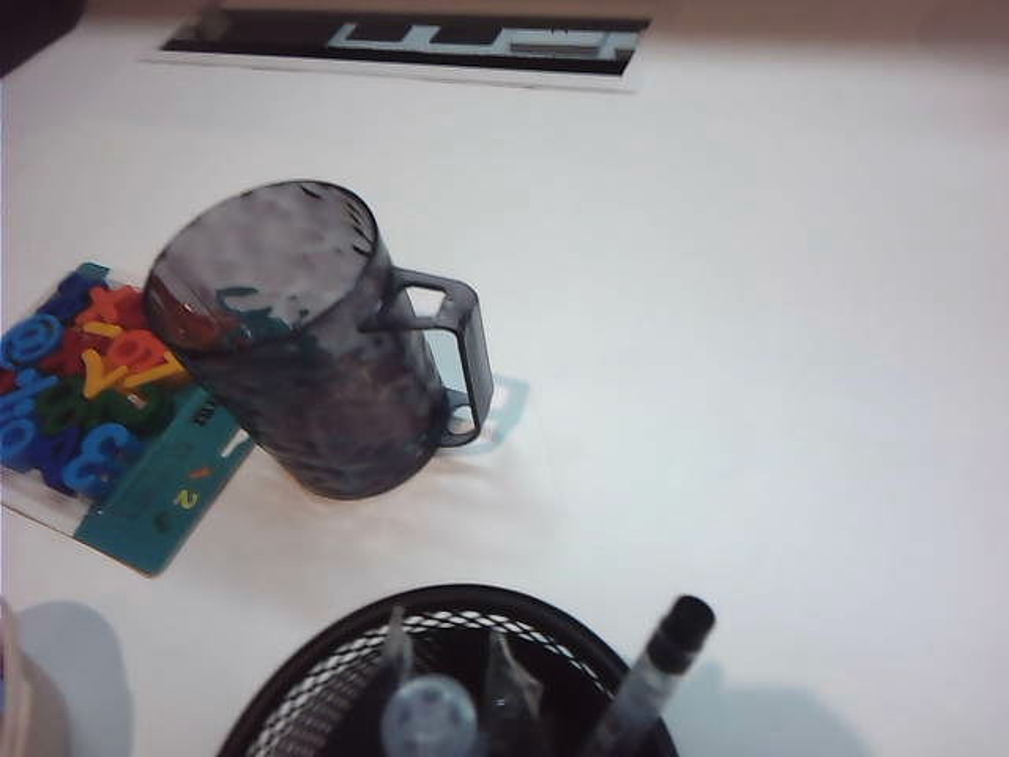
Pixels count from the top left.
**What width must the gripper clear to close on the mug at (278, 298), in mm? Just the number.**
74

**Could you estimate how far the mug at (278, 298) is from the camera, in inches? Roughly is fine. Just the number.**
11

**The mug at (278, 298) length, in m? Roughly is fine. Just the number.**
0.12

